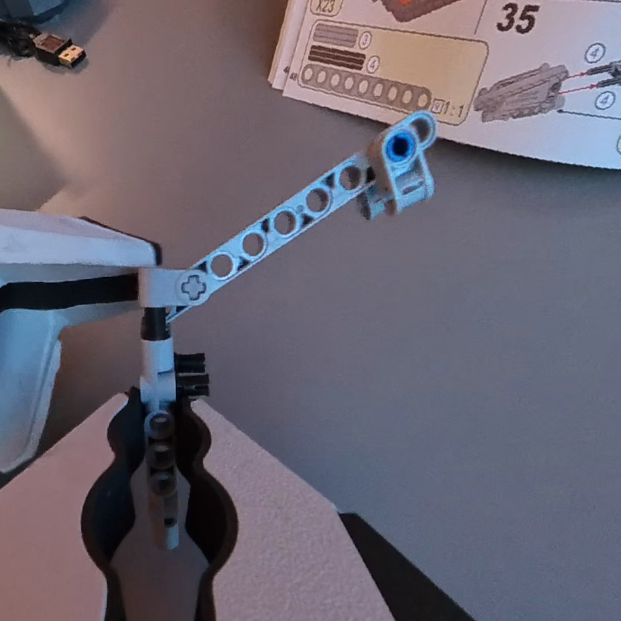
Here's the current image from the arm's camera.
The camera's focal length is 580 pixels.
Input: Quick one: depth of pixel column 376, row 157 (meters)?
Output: 0.136 m.
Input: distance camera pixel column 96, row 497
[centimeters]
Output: 8.8 cm.
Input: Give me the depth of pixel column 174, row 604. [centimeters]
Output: 14.9 cm.
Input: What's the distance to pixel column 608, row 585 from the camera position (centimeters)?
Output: 15.2 cm.
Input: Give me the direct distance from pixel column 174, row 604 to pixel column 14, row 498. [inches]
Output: 3.4 in.
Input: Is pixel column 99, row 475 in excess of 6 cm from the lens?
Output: Yes.
